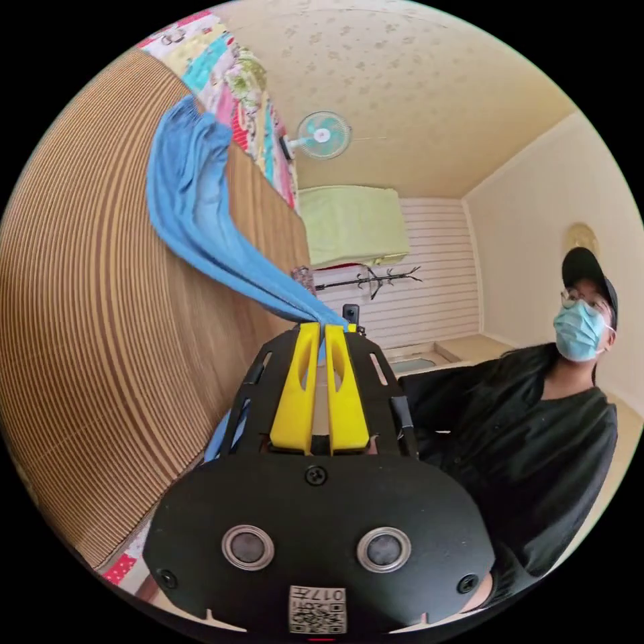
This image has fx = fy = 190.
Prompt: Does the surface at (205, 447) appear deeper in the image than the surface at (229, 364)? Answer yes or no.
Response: No

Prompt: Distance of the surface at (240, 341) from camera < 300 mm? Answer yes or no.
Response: No

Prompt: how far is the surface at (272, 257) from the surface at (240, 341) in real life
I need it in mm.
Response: 464 mm

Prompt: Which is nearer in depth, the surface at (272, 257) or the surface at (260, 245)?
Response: The surface at (260, 245)

